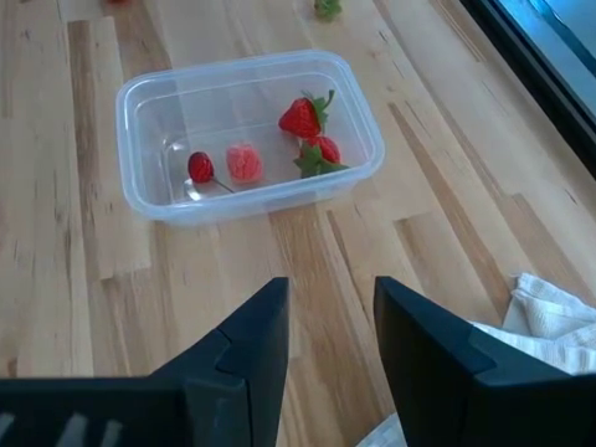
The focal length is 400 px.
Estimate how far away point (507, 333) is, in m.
0.257
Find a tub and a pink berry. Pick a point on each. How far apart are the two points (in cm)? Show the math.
Tub: pixel (251, 134), depth: about 33.9 cm
Pink berry: pixel (245, 163), depth: about 31.0 cm
Difference across the image: about 2.9 cm
Depth difference = 33.9 - 31.0 = 2.9 cm
Distance = sqrt(difference across the image^2 + depth difference^2) = sqrt(2.9^2 + 2.9^2) = 4.1 cm
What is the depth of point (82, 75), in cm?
35.6
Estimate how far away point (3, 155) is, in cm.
31.1
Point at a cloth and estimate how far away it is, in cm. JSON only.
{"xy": [571, 332], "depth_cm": 26.3}
